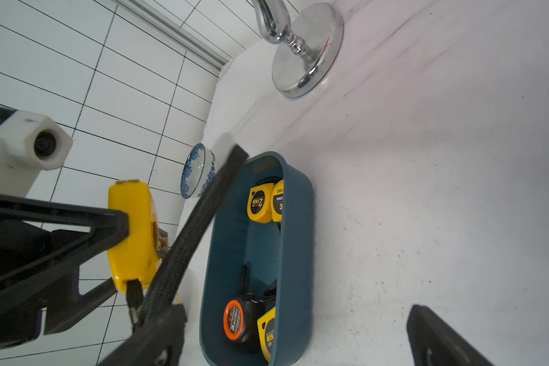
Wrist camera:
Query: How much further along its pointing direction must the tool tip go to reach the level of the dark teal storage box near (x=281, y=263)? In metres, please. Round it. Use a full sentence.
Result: Along where the gripper points, the separation between its tips and the dark teal storage box near (x=281, y=263) is 0.12 metres.
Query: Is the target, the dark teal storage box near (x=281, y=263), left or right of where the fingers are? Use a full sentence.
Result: The lateral correction needed for the dark teal storage box near (x=281, y=263) is to the left.
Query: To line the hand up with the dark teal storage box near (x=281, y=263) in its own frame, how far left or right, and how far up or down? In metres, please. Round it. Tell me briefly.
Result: Shift 0.02 metres left and 0.09 metres down.
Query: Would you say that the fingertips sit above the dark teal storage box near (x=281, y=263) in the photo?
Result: No.
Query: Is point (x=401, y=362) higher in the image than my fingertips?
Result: No.
